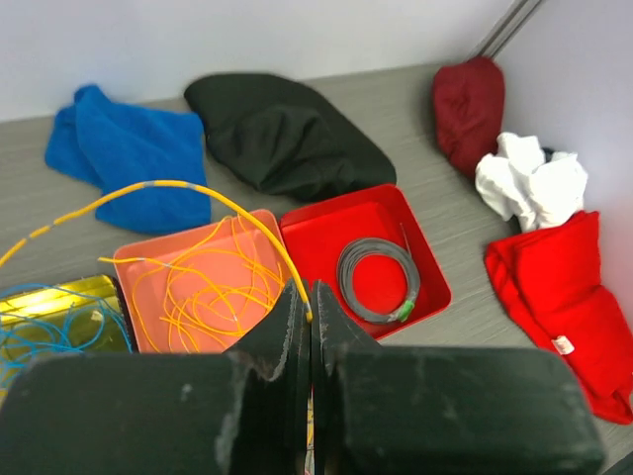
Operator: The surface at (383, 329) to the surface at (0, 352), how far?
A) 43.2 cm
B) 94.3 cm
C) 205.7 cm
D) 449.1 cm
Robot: A)
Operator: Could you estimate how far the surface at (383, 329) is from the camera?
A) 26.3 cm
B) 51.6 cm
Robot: B)
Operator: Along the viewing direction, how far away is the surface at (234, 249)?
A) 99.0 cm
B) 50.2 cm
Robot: B)
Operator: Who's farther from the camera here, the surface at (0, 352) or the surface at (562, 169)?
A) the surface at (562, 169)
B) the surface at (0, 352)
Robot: A)
